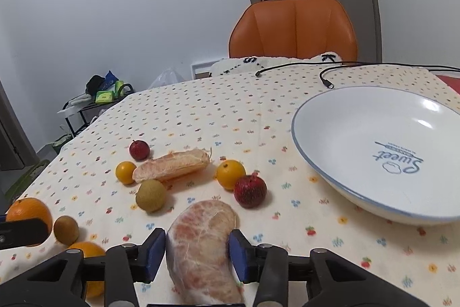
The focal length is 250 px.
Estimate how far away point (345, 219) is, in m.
0.160
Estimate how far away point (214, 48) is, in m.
1.615
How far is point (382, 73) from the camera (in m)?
0.366
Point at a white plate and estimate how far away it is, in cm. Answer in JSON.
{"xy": [387, 148], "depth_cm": 19.7}
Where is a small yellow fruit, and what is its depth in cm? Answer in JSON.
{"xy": [229, 171], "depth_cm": 21.0}
